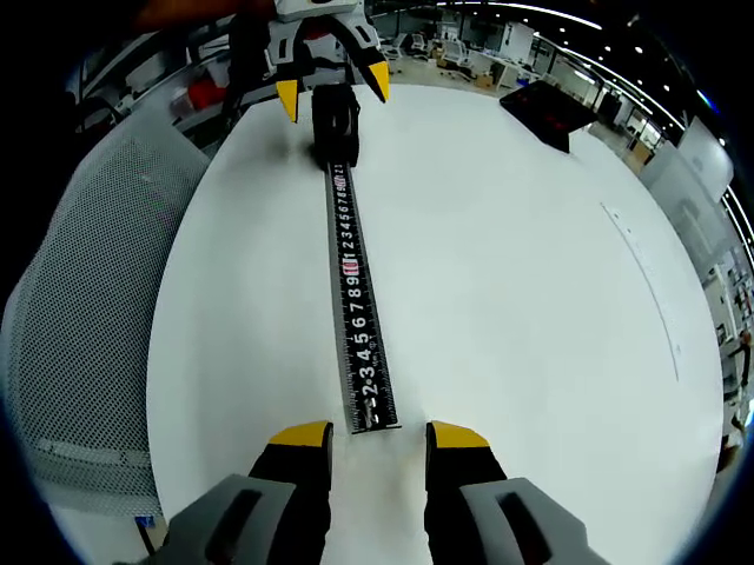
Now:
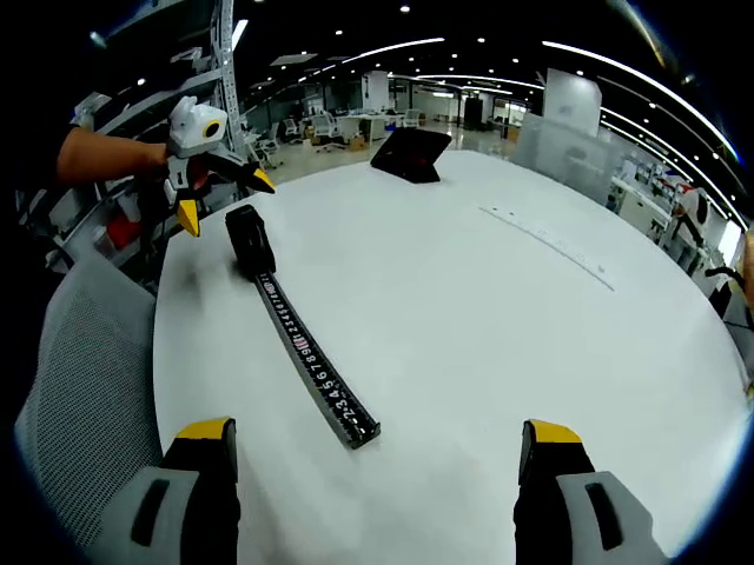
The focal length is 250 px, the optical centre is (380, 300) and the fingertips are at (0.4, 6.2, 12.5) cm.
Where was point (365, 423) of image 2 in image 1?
[384, 412]
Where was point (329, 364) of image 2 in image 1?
[374, 310]
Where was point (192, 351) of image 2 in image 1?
[229, 230]
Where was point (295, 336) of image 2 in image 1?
[346, 254]
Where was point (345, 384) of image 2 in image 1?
[383, 347]
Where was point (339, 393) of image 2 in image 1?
[370, 357]
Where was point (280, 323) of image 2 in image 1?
[336, 230]
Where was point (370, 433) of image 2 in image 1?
[383, 426]
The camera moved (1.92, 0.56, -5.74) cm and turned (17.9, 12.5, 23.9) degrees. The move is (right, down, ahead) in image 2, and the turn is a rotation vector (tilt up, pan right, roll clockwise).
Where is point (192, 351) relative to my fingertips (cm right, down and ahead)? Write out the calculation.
In image 1: (229, 230)
Lens distortion: too large to triangulate
Estimated depth ≈ 21.4 cm
Right of the camera ≈ -20.6 cm
Down from the camera ≈ 5.7 cm
Offset = (right, down, depth) − fingertips = (-20.6, 5.7, 21.4) − (0.4, 6.2, 12.5) = (-21.0, -0.5, 8.9) cm
Would the fingertips close on that exact spot? no
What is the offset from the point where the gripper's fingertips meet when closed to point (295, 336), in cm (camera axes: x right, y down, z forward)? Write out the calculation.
In image 1: (346, 254)
Lens distortion: too large to triangulate
Estimated depth ≈ 21.5 cm
Right of the camera ≈ -7.7 cm
Down from the camera ≈ 3.3 cm
Offset = (right, down, depth) − fingertips = (-7.7, 3.3, 21.5) − (0.4, 6.2, 12.5) = (-8.1, -2.9, 9.0) cm
Would the fingertips close on that exact spot? no
